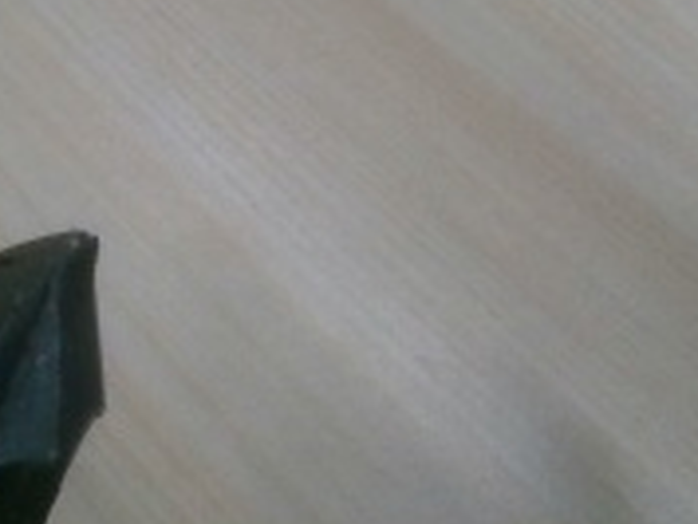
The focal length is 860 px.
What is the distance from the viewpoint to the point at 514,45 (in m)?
0.162

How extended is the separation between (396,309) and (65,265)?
6.4 cm

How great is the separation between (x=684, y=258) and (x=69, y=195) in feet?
0.344

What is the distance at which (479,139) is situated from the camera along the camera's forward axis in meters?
0.153

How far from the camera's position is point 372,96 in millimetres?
156

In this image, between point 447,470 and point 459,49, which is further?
point 459,49

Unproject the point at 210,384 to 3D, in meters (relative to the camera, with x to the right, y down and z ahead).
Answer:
(-0.021, 0.019, 0.134)

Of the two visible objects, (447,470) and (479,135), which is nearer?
(447,470)

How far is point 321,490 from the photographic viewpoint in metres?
0.128

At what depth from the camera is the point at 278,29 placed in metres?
0.162

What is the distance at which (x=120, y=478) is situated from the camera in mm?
128

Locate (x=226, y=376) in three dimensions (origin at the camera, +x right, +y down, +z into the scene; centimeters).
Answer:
(-1.9, 1.8, 13.4)

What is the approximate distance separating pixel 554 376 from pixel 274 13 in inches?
3.35

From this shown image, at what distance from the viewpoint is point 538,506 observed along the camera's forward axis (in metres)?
0.128

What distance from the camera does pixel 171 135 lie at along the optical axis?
0.151 metres

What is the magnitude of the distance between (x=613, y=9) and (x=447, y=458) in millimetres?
94

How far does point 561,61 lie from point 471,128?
24 millimetres

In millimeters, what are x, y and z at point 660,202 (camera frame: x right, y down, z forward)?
(54, -10, 149)

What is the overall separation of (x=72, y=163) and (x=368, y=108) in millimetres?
53

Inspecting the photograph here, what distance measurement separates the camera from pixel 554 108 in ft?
0.513
